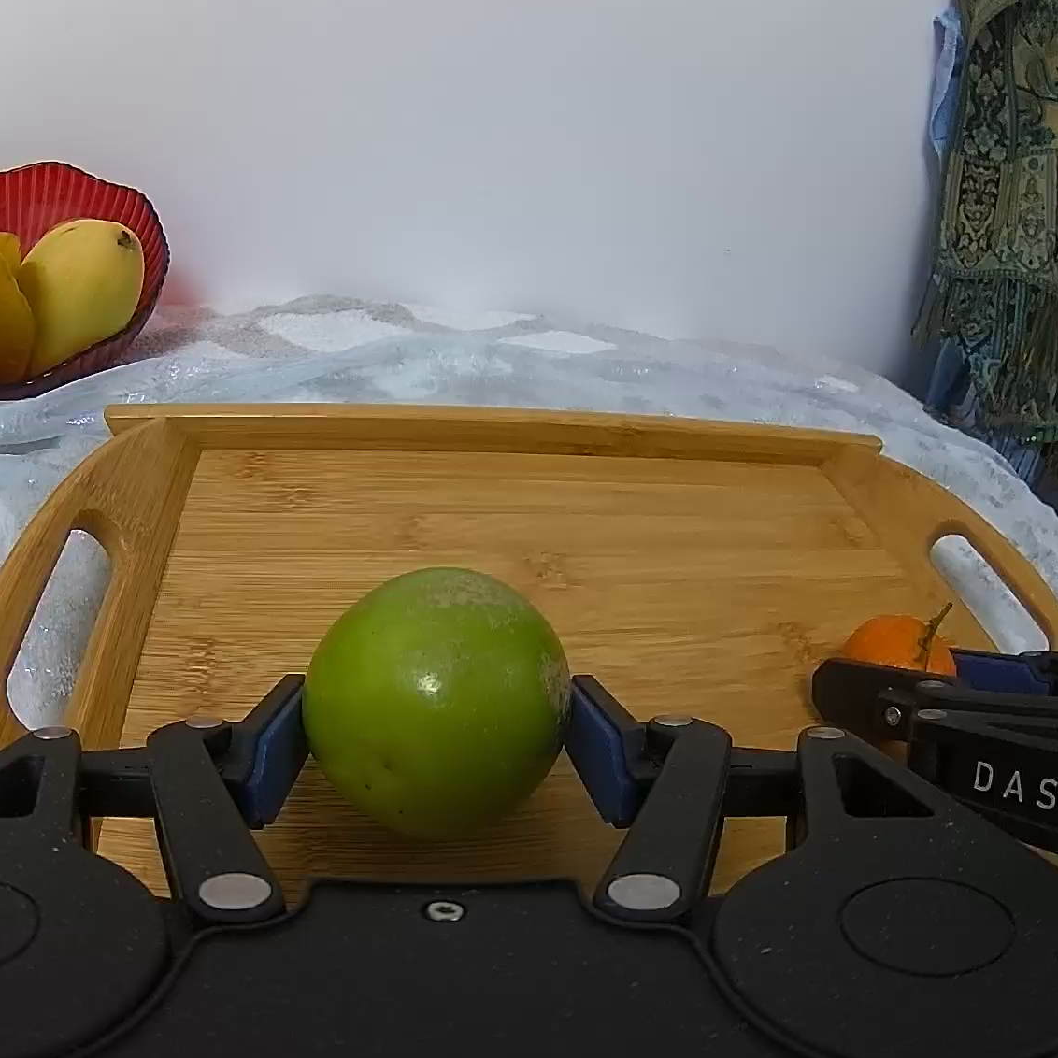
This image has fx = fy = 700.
teleop here, will the large green fruit near <438, 689> fit between the pads at 1 inch open? Write 1 for yes and 0 for no.
0
Which sits in front relative to the camera, the red bowl or the wooden tray?
the wooden tray
